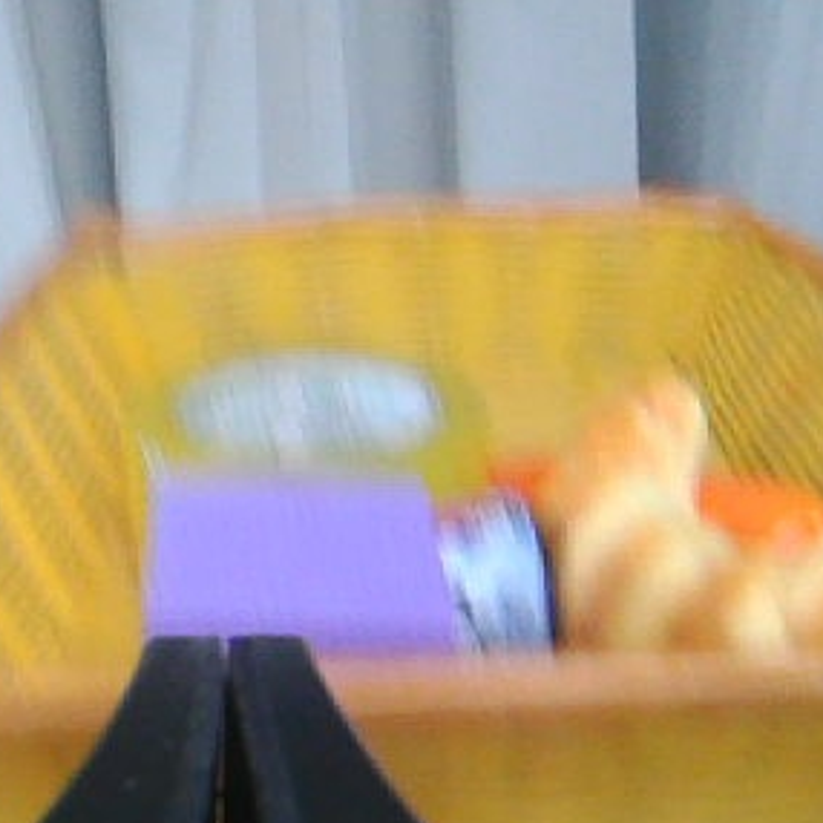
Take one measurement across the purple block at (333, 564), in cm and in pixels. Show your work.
True span ≈ 5.8 cm
Edge pixels: (151, 562), (442, 566)
Span in pixels = √((442 - 151)² + (566 - 562)²) = 291 px
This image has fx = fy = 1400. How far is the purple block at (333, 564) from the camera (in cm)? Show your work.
Depth = focal length · true span / span in pixels = 1400 · 5.8 / 291 = 27.9 cm
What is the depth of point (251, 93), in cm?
68.8
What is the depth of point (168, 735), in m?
0.094
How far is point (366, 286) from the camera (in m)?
0.567
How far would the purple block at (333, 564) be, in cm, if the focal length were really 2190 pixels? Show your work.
Depth = focal length · true span / span in pixels = 2190 · 5.8 / 291 = 43.6 cm
